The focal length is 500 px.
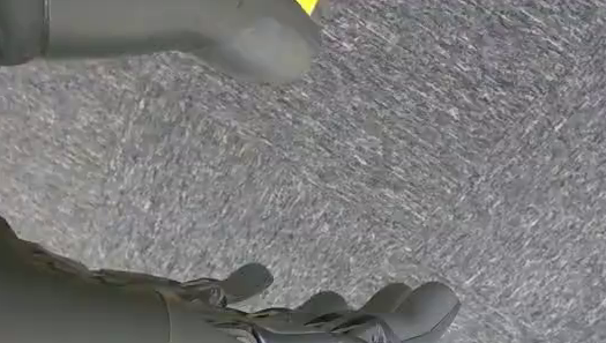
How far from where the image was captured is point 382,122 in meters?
0.707

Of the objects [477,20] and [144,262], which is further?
[144,262]

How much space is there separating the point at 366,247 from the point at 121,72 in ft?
1.547

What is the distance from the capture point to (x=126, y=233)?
0.929 metres

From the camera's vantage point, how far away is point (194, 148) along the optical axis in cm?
81.0

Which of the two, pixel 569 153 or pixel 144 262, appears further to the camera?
pixel 144 262

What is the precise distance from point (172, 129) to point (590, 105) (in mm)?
599

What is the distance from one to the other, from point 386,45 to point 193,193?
15.88 inches

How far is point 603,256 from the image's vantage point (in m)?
0.702

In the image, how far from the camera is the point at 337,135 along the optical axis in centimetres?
73.4

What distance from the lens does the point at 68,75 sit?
81.5 cm

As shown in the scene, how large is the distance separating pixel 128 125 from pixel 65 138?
0.134m

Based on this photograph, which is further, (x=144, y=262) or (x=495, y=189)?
(x=144, y=262)

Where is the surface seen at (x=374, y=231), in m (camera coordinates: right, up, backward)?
(0.114, -0.096, -0.787)

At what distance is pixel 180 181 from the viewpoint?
84.6 centimetres

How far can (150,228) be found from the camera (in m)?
0.907

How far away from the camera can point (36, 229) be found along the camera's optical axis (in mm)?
986

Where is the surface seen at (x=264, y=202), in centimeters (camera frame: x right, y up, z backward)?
(-6.1, -5.2, -81.9)

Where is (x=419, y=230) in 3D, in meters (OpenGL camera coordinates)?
(0.181, -0.092, -0.765)

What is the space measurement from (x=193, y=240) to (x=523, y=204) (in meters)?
0.551

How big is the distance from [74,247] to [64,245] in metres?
0.024
